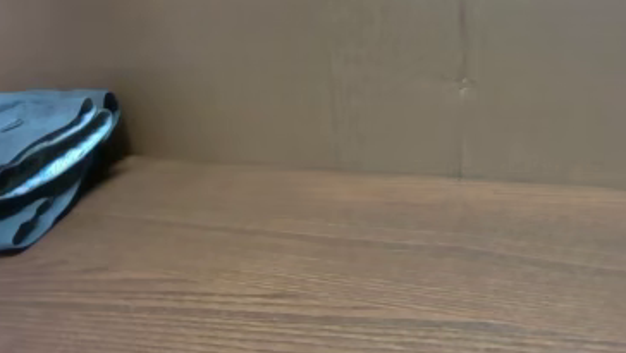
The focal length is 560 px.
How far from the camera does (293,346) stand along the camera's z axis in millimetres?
392

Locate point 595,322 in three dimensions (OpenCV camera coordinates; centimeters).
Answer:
(20.1, 10.4, 37.2)

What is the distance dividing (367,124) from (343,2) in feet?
0.448

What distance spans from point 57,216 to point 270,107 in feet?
0.853

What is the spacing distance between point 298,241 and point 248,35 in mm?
261

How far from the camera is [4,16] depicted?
2.569 ft

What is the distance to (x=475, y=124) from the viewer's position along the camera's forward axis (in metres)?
0.591

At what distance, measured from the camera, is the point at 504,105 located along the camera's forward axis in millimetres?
569

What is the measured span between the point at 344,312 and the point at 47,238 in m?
0.339

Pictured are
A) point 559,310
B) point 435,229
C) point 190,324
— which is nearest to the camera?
point 559,310

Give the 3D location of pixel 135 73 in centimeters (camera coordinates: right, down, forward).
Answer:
(-22.2, -13.1, 74.2)

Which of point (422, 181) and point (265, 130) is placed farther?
point (265, 130)

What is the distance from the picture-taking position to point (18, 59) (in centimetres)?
80.9

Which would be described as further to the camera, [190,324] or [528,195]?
[528,195]

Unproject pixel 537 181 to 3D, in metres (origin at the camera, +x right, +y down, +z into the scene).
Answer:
(0.247, 0.005, 0.588)

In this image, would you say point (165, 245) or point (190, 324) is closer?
point (190, 324)

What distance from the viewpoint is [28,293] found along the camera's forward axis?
50.1 centimetres

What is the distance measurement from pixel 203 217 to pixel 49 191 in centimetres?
17.0

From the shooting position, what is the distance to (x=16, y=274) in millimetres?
532

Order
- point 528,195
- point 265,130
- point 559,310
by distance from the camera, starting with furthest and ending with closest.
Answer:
point 265,130, point 528,195, point 559,310

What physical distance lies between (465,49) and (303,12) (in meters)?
0.180

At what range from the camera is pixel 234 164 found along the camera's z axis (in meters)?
0.739

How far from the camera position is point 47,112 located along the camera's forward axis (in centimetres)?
71.5
